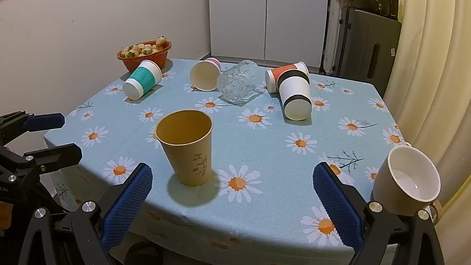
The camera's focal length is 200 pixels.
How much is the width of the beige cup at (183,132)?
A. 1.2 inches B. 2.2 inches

B

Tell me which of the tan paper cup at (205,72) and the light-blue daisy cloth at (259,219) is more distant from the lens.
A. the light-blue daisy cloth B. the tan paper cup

B

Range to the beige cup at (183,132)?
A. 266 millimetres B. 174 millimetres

A

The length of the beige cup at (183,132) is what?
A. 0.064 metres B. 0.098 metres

B

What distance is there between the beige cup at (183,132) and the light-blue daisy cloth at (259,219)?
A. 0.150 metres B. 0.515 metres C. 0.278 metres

A

